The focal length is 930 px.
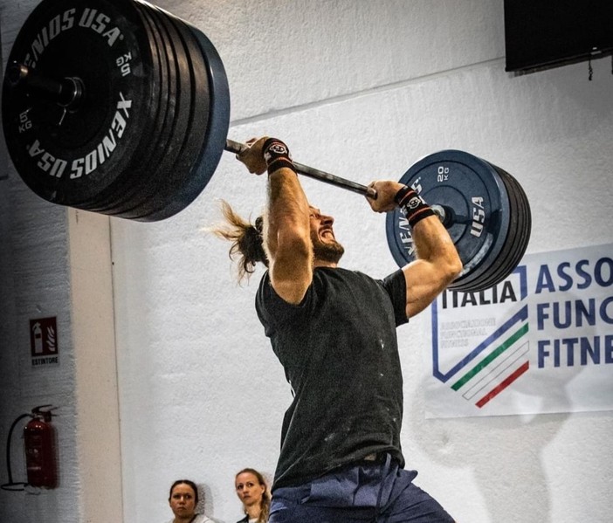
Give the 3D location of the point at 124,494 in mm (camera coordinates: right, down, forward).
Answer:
(-923, 1181, 4703)

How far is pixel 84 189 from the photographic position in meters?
2.10

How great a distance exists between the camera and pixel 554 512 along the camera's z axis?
11.4 ft

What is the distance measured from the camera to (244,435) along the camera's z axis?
432cm

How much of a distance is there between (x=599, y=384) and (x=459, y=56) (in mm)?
1463

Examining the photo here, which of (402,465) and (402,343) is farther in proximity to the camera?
(402,343)

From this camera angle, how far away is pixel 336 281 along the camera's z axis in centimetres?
243

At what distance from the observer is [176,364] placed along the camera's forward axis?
4.58 metres

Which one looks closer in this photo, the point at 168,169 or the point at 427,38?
the point at 168,169

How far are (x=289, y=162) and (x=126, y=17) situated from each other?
1.85 feet

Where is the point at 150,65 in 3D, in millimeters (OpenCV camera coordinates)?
(-344, -432, 2051)

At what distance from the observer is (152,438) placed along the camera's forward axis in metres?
4.62

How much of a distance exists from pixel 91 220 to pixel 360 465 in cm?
289

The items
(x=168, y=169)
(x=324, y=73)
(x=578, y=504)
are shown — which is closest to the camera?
(x=168, y=169)

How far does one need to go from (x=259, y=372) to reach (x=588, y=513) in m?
1.60

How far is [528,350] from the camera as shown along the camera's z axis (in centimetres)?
360

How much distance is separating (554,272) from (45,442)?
261 cm

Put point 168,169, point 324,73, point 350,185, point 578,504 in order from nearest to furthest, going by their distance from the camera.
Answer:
point 168,169 → point 350,185 → point 578,504 → point 324,73

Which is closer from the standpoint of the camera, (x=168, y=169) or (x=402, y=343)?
(x=168, y=169)

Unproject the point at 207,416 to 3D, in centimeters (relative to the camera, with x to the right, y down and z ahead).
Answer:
(-48, 74, 446)

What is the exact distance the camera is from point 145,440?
15.3 ft

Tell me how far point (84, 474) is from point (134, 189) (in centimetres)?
279

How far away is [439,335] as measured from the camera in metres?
3.83
